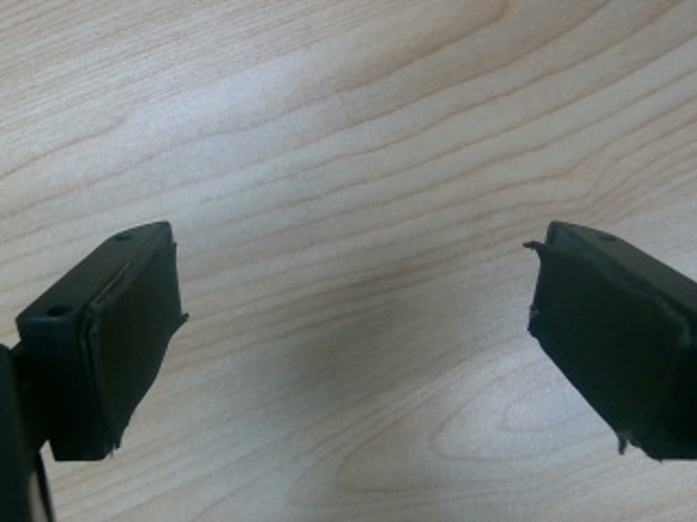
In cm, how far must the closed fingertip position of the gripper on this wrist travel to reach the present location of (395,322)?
3.7

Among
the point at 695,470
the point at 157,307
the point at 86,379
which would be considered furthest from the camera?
the point at 695,470

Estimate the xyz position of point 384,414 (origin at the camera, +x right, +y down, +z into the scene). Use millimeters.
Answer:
(10, 46, 141)

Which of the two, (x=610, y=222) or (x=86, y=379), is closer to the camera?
(x=86, y=379)

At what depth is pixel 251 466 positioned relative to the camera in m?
0.140

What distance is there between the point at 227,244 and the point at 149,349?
0.061 metres

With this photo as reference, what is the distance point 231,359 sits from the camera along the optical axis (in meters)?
0.143

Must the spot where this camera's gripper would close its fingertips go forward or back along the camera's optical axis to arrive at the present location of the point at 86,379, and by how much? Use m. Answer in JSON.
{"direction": "back", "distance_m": 0.043}

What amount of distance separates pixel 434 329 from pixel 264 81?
0.311ft

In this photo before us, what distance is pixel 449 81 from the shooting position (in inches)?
5.90

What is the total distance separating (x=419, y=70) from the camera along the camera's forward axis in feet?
0.493

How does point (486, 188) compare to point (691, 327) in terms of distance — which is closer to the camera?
point (691, 327)

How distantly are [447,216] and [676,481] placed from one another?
0.099 meters

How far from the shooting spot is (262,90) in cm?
15.0

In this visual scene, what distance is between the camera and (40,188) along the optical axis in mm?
149

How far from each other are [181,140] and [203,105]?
13 millimetres

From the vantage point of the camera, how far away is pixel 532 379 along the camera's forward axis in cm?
14.1

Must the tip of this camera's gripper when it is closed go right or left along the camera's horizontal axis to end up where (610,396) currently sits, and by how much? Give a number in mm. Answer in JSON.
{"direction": "right", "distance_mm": 42}

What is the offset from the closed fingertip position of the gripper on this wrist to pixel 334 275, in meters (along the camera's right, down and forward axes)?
(-0.009, 0.002, 0.033)

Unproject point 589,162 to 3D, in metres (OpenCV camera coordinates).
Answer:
(0.073, -0.030, 0.147)

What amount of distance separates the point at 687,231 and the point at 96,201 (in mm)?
182

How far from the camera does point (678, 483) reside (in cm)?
13.8

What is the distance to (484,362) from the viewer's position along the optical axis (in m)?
0.142

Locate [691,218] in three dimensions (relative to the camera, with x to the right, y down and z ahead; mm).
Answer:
(102, -13, 145)

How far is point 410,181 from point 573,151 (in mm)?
50

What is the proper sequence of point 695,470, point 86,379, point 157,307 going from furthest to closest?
point 695,470 → point 157,307 → point 86,379

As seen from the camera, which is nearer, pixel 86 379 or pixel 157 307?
pixel 86 379
